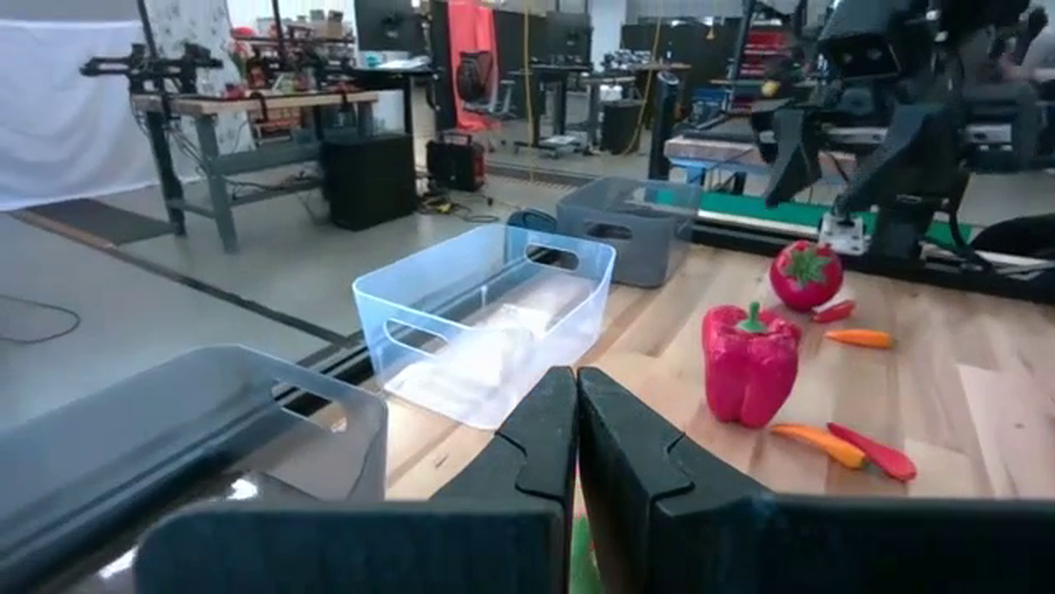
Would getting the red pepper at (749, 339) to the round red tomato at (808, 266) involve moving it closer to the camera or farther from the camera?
Farther.
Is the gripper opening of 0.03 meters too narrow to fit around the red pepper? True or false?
True.
